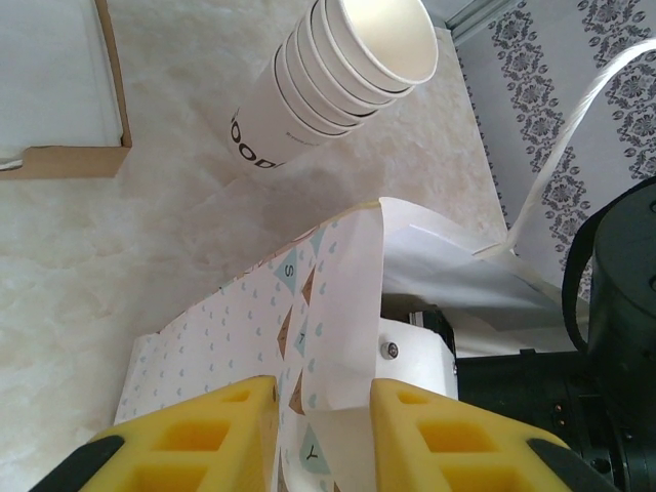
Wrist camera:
- Of the two, the cardboard box at pixel column 63, row 91 and point column 257, row 400, which one is farther back?
- The cardboard box at pixel column 63, row 91 lies farther out.
- which one is more distant point column 539, row 161 or point column 112, row 346
- It's point column 539, row 161.
- Measure point column 33, row 355 to the cardboard box at pixel column 63, row 91, straight line. Report lengths in centimetres.
- My estimate is 17.5 centimetres.
